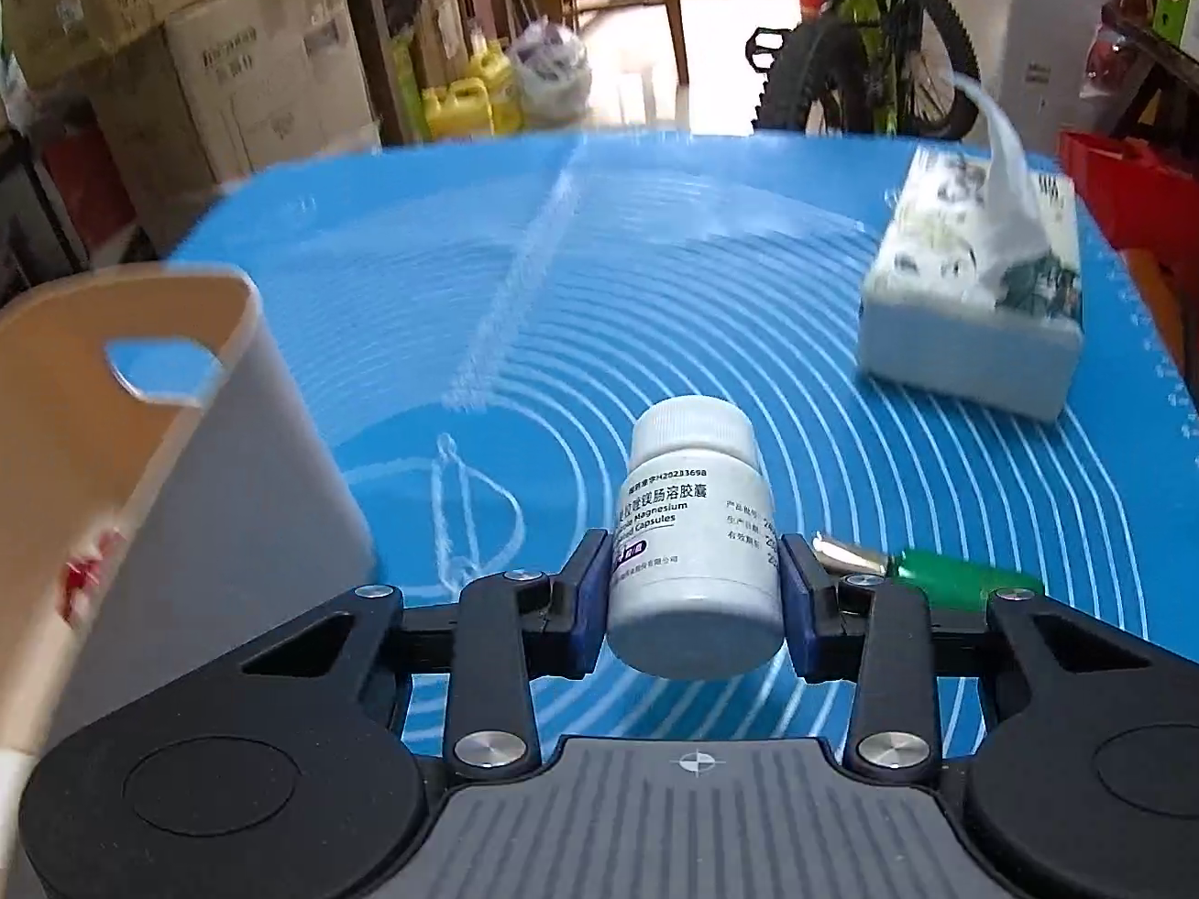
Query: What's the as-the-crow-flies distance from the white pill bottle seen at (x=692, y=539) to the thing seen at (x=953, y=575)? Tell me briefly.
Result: Estimated: 10.9 cm.
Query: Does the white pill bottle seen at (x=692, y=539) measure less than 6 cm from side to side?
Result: Yes.
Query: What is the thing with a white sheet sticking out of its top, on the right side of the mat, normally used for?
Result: It holds paper tissues for wiping hands, faces or small spills.
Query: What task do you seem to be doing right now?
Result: I seem to be picking up or moving a small white medicine bottle with my gripper.
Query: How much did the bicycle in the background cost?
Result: I can't tell its price from a photo.
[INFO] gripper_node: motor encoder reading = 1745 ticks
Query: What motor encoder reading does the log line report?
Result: The log line reports a motor encoder reading of 1745 ticks.
